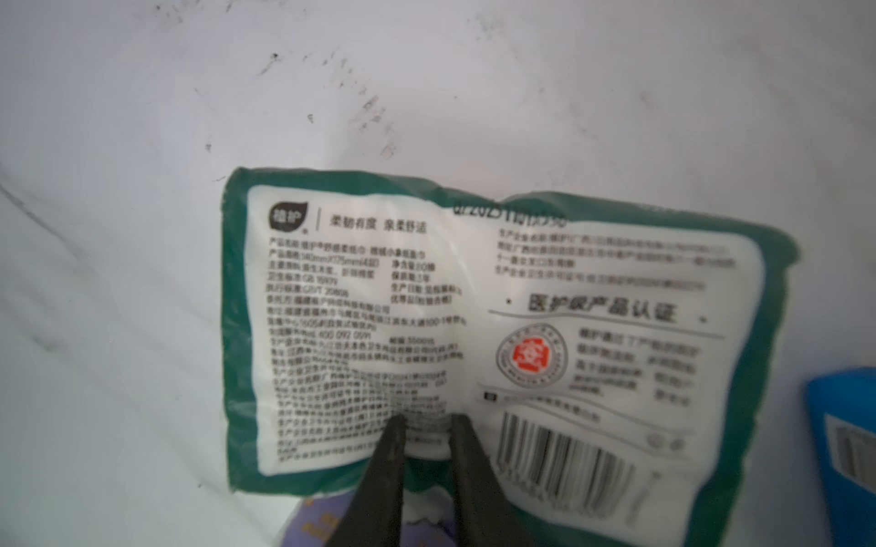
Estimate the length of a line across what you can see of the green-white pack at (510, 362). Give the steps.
Real span ≈ 13.2 cm
Endpoints: (222, 320), (760, 400)
Span in pixels = √((760 - 222)² + (400 - 320)²) = 544 px
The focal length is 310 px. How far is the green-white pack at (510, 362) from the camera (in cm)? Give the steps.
Distance = focal length · real span / span in pixels = 310 · 13.2 / 544 = 7.5 cm
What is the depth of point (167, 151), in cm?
13.4
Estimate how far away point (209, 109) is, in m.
0.13
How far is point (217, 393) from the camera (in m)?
0.13
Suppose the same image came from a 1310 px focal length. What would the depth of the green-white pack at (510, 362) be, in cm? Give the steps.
Distance = focal length · real span / span in pixels = 1310 · 13.2 / 544 = 31.8 cm
